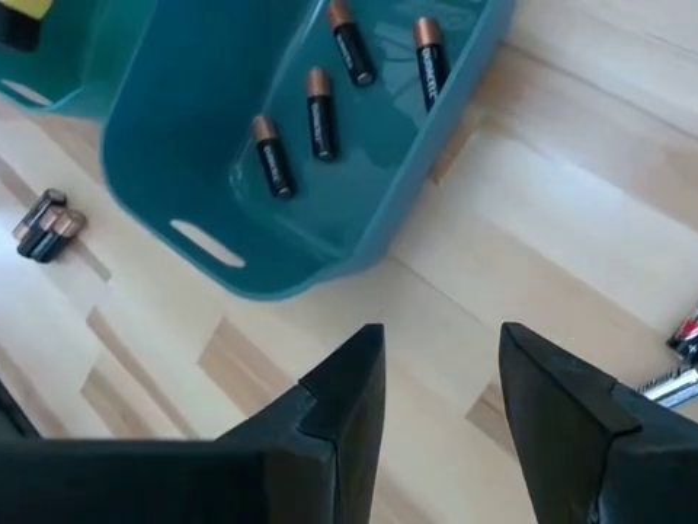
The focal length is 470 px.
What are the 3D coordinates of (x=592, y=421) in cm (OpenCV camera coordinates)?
(3.3, 2.1, 6.0)

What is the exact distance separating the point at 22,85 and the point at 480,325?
327mm

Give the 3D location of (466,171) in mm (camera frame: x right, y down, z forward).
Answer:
(60, -46, 239)

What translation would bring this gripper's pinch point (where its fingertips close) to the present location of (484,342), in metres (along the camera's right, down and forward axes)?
(0.046, 0.020, 0.121)

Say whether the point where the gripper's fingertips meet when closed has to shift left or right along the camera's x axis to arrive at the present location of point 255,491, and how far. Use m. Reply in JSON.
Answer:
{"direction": "left", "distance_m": 0.029}

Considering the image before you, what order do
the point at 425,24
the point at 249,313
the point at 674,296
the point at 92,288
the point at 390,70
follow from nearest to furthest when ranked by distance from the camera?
the point at 674,296 → the point at 425,24 → the point at 390,70 → the point at 249,313 → the point at 92,288

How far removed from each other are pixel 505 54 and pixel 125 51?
0.906 ft

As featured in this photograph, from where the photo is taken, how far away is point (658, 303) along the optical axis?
7.61 inches

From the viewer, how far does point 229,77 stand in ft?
0.90

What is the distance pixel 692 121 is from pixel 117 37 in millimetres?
377

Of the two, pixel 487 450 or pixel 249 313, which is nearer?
pixel 487 450

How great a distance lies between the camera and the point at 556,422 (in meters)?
0.07

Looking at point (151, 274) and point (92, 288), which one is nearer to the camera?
point (151, 274)

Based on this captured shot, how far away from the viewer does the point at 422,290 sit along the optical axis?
24.6 centimetres

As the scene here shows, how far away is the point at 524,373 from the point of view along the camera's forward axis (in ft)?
0.27

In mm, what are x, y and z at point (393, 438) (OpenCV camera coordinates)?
(24, 93, 248)

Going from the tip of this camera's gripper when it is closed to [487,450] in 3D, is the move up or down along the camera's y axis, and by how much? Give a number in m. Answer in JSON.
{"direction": "down", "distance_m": 0.072}

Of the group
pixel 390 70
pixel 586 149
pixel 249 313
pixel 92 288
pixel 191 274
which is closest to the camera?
pixel 586 149

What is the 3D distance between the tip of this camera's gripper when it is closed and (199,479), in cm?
7.8

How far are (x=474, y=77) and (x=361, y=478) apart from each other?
19.3 centimetres

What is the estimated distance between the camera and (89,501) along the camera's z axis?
1.51 inches

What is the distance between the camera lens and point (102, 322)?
1.186ft

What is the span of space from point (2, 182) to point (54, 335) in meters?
0.15

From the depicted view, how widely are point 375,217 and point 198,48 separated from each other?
0.14 meters

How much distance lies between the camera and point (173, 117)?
26.3cm

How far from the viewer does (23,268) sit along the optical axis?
1.343ft

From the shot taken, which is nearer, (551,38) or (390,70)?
(551,38)
